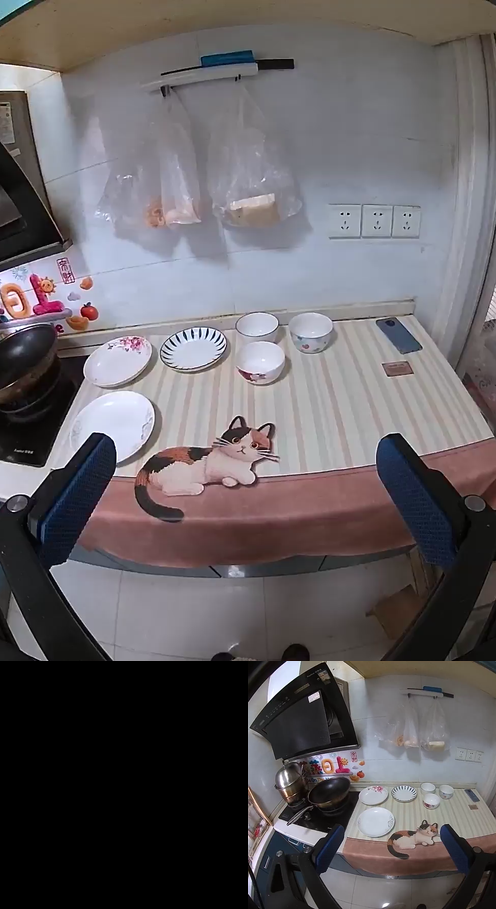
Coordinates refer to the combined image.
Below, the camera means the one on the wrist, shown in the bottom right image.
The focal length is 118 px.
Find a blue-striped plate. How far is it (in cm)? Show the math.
Location: (404, 793)
Edge pixels: (391, 793), (417, 793)
Size in the image = 417 - 391 = 26 px
Real size ≈ 17.5 cm
Depth = focal length × real size / size in the image = 118 × 17.5 / 26 = 79.4 cm
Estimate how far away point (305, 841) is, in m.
0.486
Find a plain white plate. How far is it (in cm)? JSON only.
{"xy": [375, 821], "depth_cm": 61.5}
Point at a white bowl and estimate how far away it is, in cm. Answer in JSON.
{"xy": [427, 788], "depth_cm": 77.2}
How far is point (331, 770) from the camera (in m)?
0.812
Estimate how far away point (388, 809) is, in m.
0.692
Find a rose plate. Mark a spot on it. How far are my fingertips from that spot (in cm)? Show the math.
Where the fingertips would meet: at (389, 821), depth ≈ 13.1 cm
Rose plate: at (373, 794), depth ≈ 80.4 cm
Ahead = object depth - fingertip depth = 80.4 - 13.1 = 67.3 cm
Right of the fingertips ≈ -11.1 cm
Down from the fingertips ≈ -0.8 cm
Total distance = √(ahead² + right² + down²) = √(67.3² + (-11.1)² + (-0.8)²) = 68.2 cm
